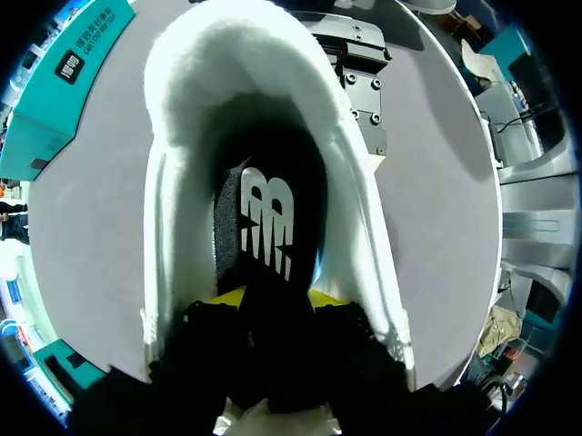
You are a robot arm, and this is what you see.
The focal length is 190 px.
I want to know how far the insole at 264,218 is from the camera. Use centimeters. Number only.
9.2
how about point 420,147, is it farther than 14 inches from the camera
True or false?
false
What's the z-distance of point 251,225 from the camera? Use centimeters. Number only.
9.3
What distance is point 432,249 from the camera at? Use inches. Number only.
5.6
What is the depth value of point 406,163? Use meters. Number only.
0.141
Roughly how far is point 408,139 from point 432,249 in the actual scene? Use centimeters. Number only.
10.6
